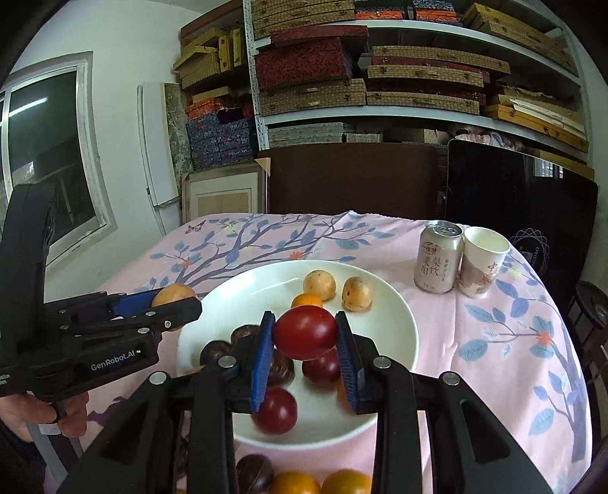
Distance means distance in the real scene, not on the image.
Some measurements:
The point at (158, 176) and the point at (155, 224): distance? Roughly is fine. About 31 cm.
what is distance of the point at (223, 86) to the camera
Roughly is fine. About 117 cm.
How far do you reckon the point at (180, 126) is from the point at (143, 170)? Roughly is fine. About 42 cm.
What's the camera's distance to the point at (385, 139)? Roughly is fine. About 103 cm.
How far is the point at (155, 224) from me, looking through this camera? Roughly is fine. About 127 cm.
